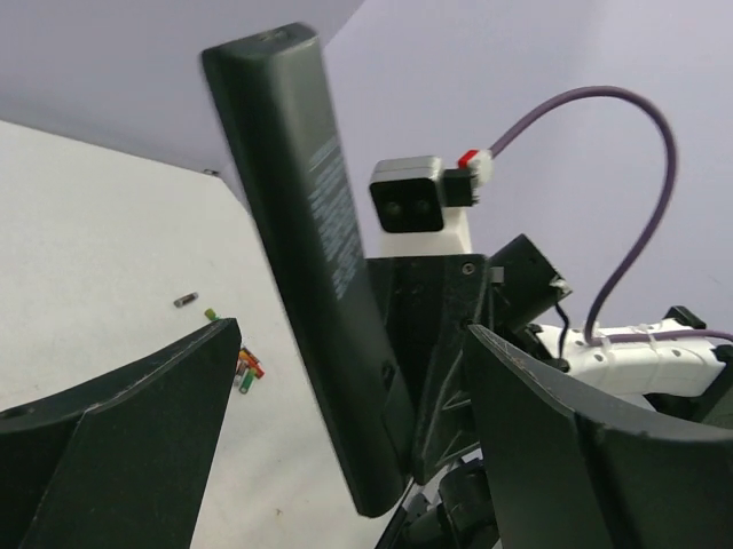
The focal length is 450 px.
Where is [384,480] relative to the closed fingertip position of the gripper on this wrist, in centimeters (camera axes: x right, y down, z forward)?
(1.3, 6.0, 2.2)

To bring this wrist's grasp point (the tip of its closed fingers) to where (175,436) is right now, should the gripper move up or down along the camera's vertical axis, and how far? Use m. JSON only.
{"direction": "down", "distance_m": 0.019}

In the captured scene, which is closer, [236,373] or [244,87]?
[244,87]

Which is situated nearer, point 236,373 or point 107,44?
point 236,373

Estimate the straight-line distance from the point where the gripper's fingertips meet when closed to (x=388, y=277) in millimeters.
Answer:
112

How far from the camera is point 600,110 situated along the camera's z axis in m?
0.744

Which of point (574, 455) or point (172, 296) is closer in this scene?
point (574, 455)

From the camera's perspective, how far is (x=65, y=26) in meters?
0.564

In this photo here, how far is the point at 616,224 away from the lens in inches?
29.18

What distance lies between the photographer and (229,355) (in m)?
0.142

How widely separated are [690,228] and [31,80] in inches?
38.70

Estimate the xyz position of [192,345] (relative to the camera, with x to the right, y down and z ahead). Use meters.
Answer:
(-0.044, 0.017, 0.117)

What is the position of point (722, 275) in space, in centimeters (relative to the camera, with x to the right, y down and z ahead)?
(56.0, -0.8, 69.6)

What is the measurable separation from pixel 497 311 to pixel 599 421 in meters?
0.243

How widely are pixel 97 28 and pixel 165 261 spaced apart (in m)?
0.320

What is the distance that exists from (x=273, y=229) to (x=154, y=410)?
0.165 feet

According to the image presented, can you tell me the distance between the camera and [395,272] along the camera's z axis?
266 millimetres

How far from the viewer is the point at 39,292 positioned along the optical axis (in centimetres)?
43.0

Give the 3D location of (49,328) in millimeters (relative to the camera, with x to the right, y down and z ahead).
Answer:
(-290, 45, 411)

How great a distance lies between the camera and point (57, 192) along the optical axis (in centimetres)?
54.7

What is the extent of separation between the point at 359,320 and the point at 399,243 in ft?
0.459

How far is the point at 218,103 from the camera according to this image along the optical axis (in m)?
0.100

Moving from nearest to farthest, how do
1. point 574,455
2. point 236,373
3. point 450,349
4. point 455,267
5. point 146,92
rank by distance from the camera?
point 574,455 → point 450,349 → point 455,267 → point 236,373 → point 146,92

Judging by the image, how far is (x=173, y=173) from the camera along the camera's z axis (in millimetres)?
814

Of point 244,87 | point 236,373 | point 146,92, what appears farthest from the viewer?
point 146,92

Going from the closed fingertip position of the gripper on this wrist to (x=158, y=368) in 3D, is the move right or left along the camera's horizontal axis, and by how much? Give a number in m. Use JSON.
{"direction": "left", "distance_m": 0.041}

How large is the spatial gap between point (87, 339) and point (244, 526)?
23.5 cm
